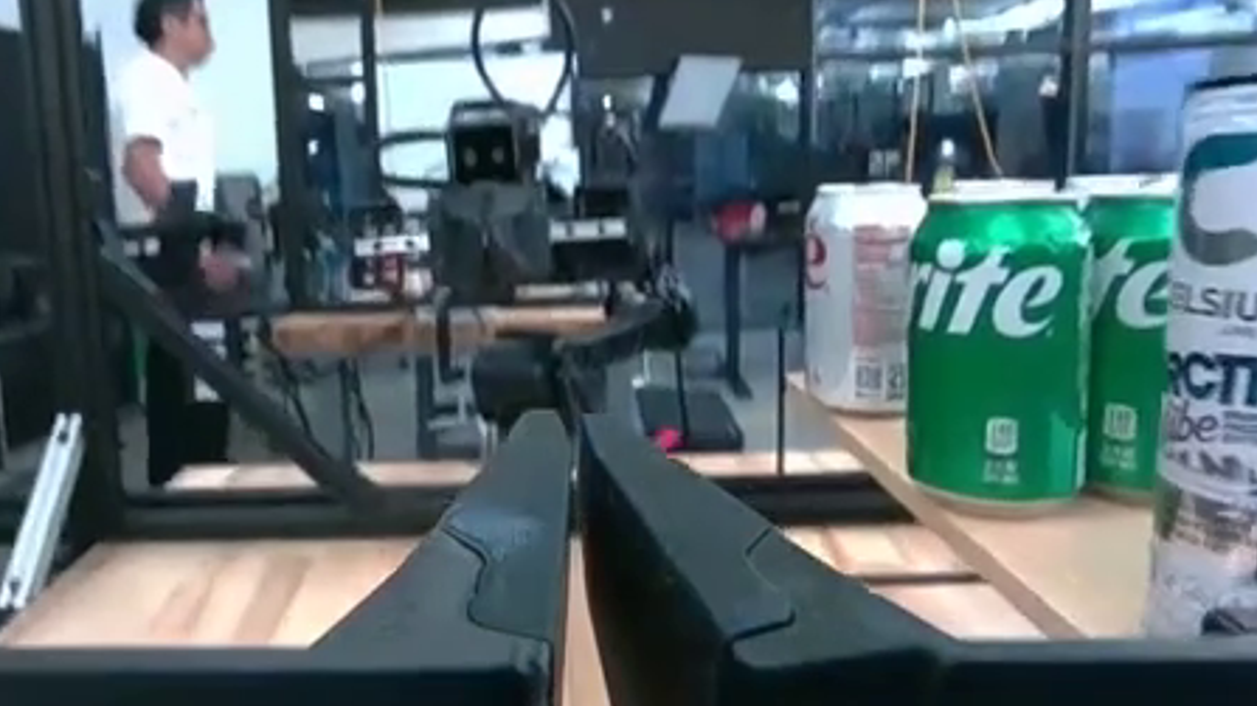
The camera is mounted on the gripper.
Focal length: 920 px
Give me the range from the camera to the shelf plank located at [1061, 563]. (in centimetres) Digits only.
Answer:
30.3
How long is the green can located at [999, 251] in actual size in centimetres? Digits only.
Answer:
11.9
